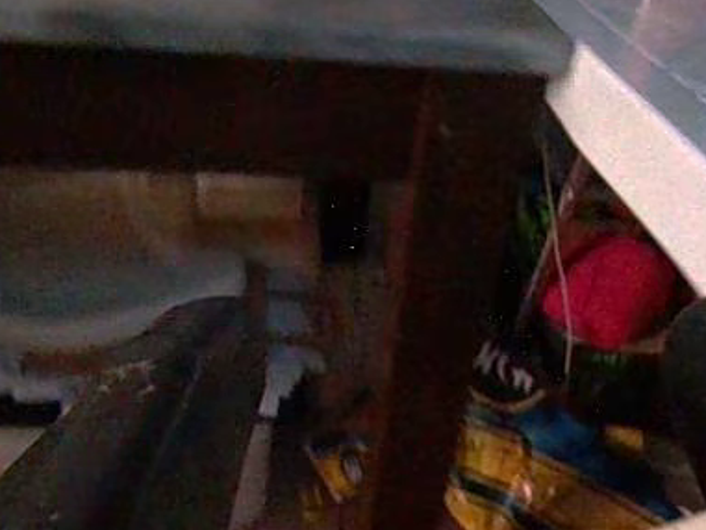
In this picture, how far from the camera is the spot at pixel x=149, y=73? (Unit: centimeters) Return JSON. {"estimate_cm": 37.4}
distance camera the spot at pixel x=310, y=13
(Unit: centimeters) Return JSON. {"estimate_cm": 38.8}
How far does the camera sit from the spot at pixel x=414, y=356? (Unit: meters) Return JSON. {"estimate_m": 0.486}
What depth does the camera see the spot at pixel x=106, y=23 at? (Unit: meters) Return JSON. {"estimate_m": 0.362}
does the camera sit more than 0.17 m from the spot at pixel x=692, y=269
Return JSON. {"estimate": true}
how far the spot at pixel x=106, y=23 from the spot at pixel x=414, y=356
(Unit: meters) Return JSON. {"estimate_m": 0.261}
